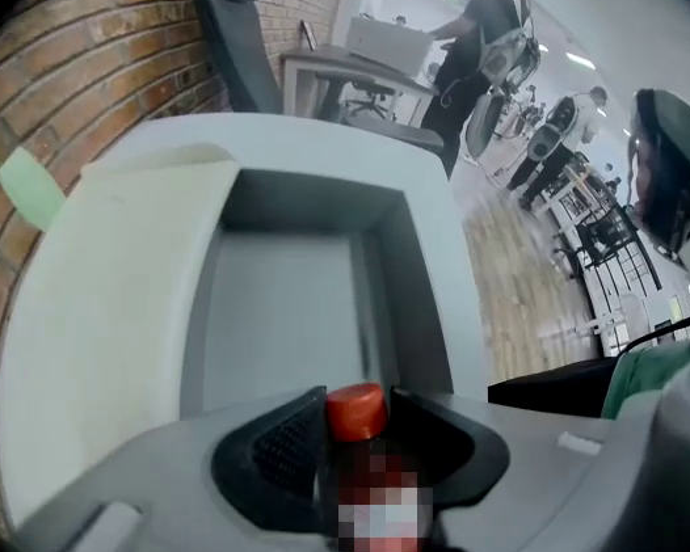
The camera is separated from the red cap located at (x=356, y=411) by 8.1 centimetres.
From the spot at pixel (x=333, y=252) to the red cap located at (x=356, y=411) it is 11.9 centimetres.
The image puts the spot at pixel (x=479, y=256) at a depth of 133.3 centimetres.
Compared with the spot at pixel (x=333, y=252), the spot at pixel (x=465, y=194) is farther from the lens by 157.7 centimetres.
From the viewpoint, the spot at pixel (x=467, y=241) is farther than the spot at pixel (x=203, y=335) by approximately 127.6 centimetres.
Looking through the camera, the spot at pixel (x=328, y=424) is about 8.5 centimetres away.
